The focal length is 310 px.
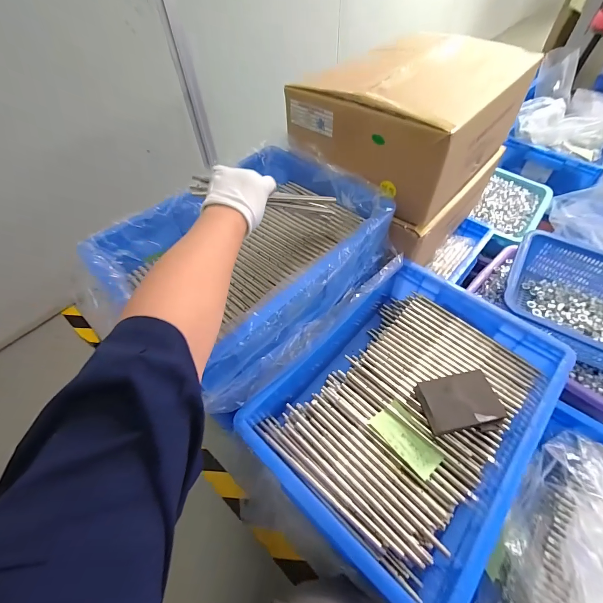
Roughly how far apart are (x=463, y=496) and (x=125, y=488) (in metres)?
0.404

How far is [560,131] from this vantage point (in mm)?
944

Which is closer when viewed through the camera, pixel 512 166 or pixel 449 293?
pixel 449 293

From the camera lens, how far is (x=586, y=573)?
363 millimetres

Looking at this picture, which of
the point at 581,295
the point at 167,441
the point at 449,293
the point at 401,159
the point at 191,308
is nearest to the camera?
the point at 167,441

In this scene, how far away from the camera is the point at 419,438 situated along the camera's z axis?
428 mm

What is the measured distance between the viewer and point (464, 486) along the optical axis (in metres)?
0.394

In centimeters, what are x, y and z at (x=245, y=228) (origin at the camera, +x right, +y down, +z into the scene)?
(-6.8, -8.9, 37.7)

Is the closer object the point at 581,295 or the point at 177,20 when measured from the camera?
the point at 581,295

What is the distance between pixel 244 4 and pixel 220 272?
1113 millimetres

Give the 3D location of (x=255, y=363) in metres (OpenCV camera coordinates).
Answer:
(-0.061, 0.082, 0.406)

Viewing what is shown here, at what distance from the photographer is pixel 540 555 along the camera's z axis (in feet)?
1.342

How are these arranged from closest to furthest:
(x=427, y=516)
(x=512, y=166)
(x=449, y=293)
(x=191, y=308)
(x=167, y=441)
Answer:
(x=167, y=441), (x=191, y=308), (x=427, y=516), (x=449, y=293), (x=512, y=166)

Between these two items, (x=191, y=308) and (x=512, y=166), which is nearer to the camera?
(x=191, y=308)

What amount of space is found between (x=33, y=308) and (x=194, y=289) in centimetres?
104.3

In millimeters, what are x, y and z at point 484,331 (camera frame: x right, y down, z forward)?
(312, 52, 525)

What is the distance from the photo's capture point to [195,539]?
2.268ft

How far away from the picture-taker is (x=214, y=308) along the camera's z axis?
28.6cm

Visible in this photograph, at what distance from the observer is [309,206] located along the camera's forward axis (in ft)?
1.515

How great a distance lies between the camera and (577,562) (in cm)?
37.3

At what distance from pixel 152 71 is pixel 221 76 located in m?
0.239

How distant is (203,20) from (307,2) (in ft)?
1.537

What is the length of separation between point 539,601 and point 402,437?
0.785ft
